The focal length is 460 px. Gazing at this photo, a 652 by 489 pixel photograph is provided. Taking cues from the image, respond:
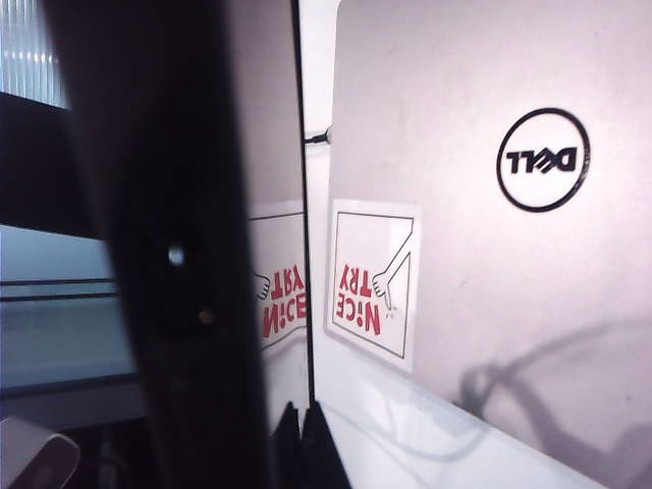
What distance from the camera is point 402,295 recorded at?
0.825ft

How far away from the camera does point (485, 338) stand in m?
0.20

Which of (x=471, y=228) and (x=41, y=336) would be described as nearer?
(x=471, y=228)

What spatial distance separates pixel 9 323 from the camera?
2.95 metres

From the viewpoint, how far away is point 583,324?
0.17m

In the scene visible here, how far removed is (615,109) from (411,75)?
0.372 feet

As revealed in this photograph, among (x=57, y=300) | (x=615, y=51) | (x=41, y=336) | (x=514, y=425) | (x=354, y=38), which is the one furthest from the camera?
(x=57, y=300)

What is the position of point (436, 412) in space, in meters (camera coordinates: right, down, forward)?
(0.058, 0.094, 0.257)

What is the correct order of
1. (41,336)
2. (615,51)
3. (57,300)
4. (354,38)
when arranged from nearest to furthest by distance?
1. (615,51)
2. (354,38)
3. (41,336)
4. (57,300)

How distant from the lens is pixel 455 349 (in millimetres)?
219

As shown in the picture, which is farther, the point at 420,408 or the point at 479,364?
the point at 420,408

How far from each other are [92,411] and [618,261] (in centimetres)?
318.1

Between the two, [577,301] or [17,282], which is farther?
[17,282]

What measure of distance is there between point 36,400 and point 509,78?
10.606ft

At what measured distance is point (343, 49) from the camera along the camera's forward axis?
304 millimetres

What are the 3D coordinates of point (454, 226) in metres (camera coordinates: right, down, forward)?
(0.058, -0.008, 0.218)

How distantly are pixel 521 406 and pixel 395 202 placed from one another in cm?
11.9

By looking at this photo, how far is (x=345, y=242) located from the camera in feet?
0.99

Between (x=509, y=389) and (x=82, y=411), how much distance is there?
313.1 cm

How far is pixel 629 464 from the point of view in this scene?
0.498ft

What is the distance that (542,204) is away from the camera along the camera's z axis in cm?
17.9

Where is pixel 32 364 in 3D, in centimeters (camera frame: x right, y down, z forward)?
(-182.7, 73.8, 283.0)

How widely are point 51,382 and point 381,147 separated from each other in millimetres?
3187
